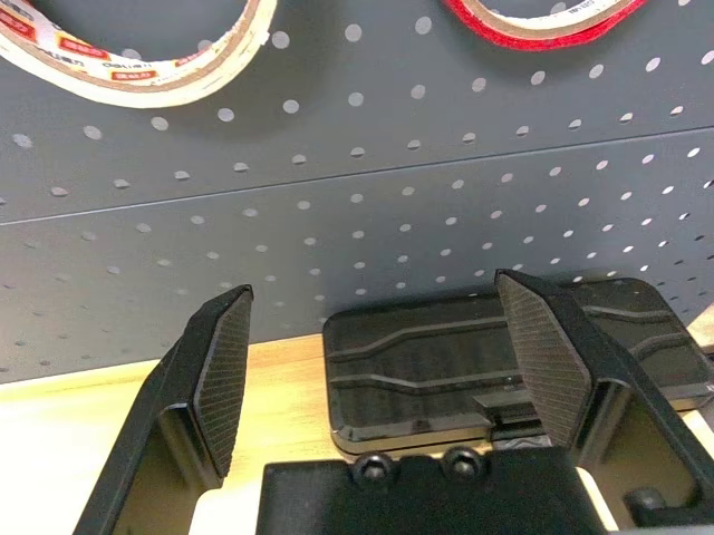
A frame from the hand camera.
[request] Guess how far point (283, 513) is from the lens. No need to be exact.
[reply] About 6 centimetres.
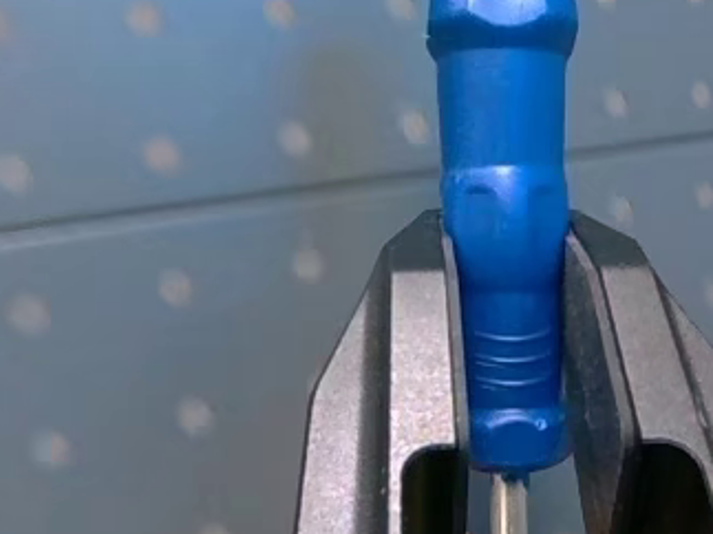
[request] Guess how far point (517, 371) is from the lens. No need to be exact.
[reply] About 17 centimetres.
